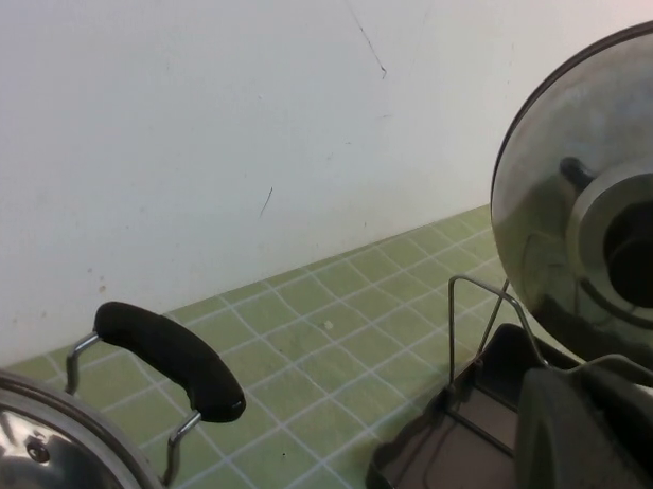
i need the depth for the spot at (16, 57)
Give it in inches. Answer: Its depth is about 13.1 inches.
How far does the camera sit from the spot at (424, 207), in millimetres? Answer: Around 747 millimetres.
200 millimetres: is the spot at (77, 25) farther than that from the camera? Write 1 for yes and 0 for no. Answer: 1
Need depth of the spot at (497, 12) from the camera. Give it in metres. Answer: It's about 0.629 metres away.
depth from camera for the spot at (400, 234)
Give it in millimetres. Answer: 753 millimetres.
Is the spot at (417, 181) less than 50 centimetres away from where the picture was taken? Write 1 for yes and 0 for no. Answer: 0
